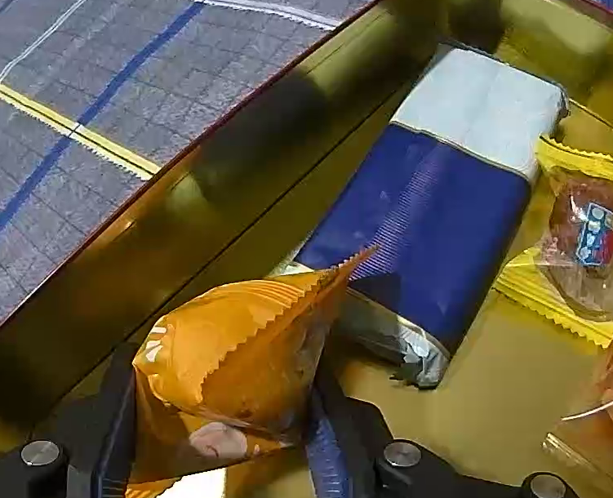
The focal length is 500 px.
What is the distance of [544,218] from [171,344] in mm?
121

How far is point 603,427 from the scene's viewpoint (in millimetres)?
117

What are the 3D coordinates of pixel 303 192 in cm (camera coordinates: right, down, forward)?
(-0.1, -1.9, 17.3)

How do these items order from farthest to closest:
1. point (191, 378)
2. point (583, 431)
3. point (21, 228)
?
point (21, 228) > point (583, 431) > point (191, 378)

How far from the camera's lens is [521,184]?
146 mm

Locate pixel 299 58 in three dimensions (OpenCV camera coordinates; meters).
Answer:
(-0.001, -0.056, 0.142)

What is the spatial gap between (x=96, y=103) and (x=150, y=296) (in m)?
0.128

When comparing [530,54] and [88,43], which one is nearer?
[530,54]

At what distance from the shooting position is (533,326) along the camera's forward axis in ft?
0.464

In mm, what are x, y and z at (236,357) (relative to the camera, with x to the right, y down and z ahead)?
(-12, 20, 90)

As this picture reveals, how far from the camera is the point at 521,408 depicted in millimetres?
132

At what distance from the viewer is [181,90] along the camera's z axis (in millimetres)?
218

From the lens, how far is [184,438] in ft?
0.311

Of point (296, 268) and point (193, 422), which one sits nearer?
point (193, 422)

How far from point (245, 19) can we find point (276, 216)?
0.416ft

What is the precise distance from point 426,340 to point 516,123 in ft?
0.261

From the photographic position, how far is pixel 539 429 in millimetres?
127

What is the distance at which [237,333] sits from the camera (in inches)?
3.64

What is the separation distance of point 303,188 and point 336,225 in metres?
0.029

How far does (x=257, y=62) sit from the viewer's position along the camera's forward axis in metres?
0.218

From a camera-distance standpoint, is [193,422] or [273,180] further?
[273,180]

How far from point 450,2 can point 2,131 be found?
9.29 inches

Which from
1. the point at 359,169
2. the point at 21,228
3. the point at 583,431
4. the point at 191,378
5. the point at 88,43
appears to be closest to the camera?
the point at 191,378
